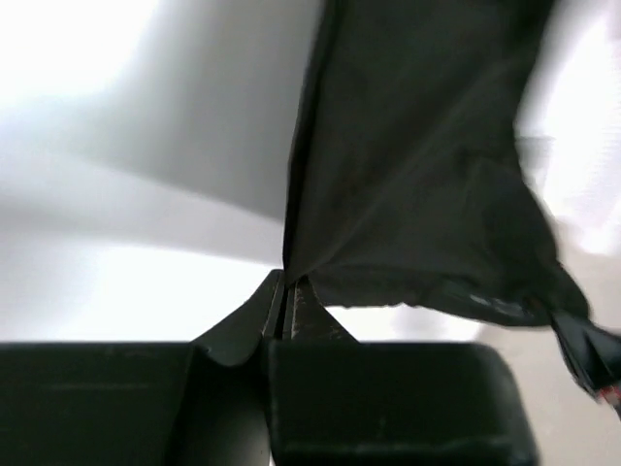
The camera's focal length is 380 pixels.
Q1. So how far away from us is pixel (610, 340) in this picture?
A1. 0.403 m.

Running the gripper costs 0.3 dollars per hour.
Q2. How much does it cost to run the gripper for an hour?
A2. 0.3 dollars

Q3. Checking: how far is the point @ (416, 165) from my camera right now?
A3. 0.425 m.

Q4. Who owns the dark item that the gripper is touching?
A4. I can't tell from the photo who owns it.

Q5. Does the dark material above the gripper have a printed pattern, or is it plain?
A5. It looks plain, with just a few soft folds and creases.

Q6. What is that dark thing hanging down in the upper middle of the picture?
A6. a piece of dark cloth

